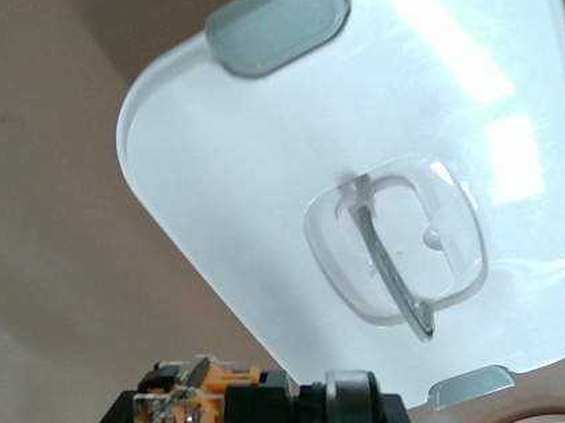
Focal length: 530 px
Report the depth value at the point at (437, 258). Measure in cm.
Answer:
32.7 cm.
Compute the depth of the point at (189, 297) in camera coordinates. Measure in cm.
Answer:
55.0 cm.
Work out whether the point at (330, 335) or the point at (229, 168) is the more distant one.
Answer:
The point at (330, 335).
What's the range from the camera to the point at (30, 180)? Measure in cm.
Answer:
46.8 cm.
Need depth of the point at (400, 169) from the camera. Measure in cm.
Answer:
28.9 cm.
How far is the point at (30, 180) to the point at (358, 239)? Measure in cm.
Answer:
31.2 cm.
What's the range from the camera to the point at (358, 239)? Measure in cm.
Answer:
31.7 cm.
